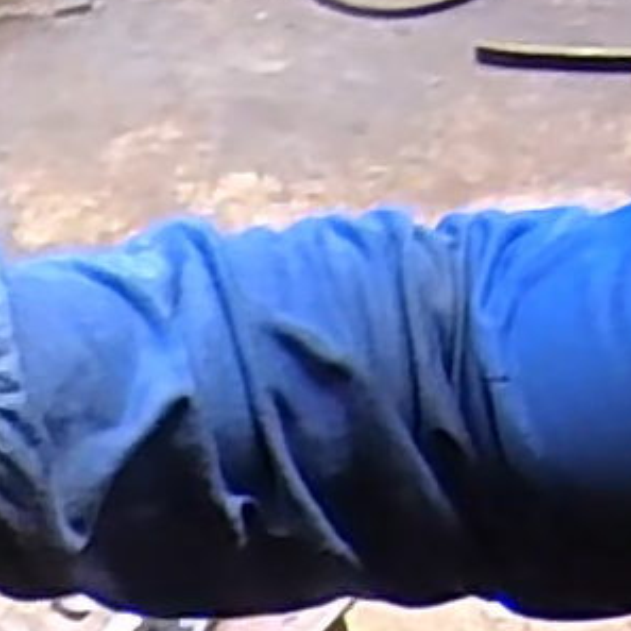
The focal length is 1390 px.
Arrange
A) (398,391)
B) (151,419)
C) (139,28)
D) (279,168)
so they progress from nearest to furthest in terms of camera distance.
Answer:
(151,419) → (398,391) → (279,168) → (139,28)

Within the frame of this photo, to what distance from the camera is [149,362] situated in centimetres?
35.9

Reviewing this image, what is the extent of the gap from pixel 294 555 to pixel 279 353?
0.196 ft

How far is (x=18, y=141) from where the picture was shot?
5.416 feet

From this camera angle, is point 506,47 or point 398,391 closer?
point 398,391

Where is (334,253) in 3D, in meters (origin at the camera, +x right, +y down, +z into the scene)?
(0.006, -0.018, 0.405)

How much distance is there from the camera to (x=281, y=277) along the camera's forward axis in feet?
1.286

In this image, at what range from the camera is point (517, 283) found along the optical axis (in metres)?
0.396

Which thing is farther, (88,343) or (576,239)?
(576,239)

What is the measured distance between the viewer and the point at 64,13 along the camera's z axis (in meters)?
1.830

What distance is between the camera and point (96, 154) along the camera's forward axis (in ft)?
5.379

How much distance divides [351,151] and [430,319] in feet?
3.948

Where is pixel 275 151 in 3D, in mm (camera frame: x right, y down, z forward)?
(-45, -185, 1598)

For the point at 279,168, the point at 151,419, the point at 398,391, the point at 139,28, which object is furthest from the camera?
the point at 139,28

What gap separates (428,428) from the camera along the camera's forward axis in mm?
393

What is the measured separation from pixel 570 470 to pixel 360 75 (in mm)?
1335

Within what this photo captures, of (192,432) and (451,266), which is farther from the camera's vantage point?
(451,266)

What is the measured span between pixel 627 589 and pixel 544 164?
45.54 inches

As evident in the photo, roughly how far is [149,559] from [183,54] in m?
1.454

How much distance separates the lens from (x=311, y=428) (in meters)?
0.380

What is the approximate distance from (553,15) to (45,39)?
63.5 centimetres

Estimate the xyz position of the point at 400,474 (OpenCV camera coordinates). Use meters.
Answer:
(0.024, 0.045, 0.391)

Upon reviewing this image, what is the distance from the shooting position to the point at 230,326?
0.373 metres
